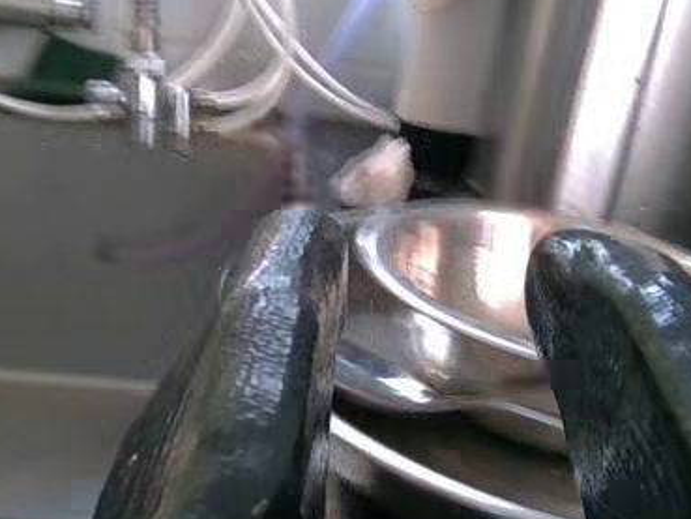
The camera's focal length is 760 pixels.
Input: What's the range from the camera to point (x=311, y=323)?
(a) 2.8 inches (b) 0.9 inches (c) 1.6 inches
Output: (a)
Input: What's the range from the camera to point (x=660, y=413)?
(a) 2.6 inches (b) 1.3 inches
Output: (a)
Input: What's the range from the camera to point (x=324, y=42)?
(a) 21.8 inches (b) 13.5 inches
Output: (a)
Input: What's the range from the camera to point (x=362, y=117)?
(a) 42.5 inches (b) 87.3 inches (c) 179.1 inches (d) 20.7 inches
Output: (d)
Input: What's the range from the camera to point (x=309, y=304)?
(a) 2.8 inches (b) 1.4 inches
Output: (a)
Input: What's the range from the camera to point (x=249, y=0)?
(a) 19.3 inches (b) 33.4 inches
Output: (a)
